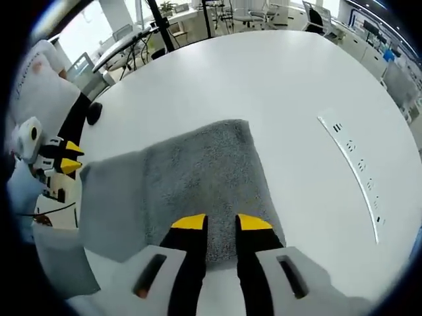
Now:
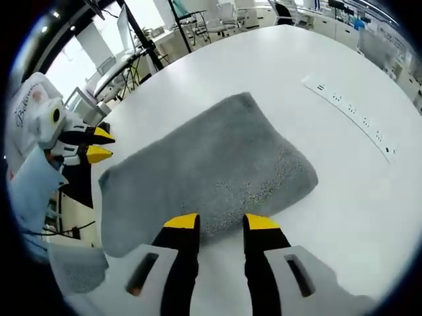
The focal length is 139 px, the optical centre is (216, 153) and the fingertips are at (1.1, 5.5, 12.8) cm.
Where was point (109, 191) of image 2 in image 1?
[89, 188]
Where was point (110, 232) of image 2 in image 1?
[88, 230]
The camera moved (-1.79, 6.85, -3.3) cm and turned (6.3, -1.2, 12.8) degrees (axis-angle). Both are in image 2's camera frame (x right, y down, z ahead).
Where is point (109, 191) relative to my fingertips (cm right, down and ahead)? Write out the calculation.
Same point in image 1: (89, 188)
Lens distortion: too large to triangulate
Estimated depth ≈ 21.5 cm
Right of the camera ≈ -22.1 cm
Down from the camera ≈ 7.9 cm
Offset = (right, down, depth) - fingertips = (-22.1, 7.9, 21.5) - (1.1, 5.5, 12.8) = (-23.2, 2.4, 8.7) cm
Is that point where the fingertips would close? no
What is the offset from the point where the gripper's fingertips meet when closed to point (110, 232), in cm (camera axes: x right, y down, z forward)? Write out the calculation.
Same point in image 1: (88, 230)
Lens distortion: too large to triangulate
Estimated depth ≈ 16.7 cm
Right of the camera ≈ -19.7 cm
Down from the camera ≈ 14.7 cm
Offset = (right, down, depth) - fingertips = (-19.7, 14.7, 16.7) - (1.1, 5.5, 12.8) = (-20.8, 9.2, 3.9) cm
Is that point where the fingertips would close? no
